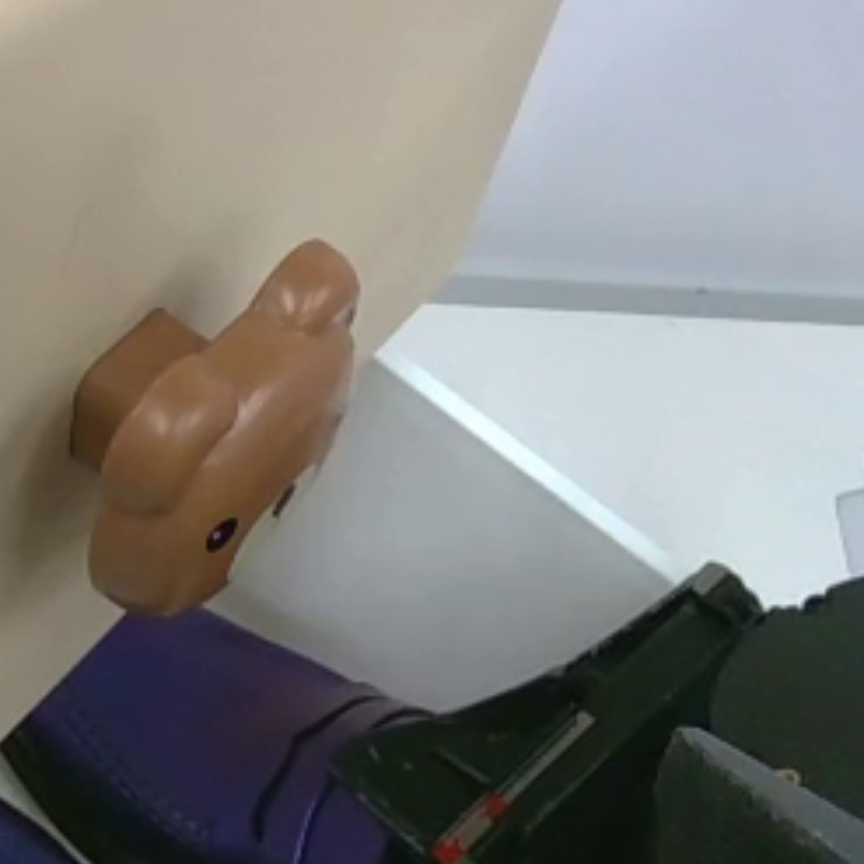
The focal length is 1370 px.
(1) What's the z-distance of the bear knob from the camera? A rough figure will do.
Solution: 19 cm.
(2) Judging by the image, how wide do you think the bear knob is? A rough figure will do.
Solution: 3 cm.
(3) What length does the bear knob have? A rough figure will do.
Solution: 6 cm.
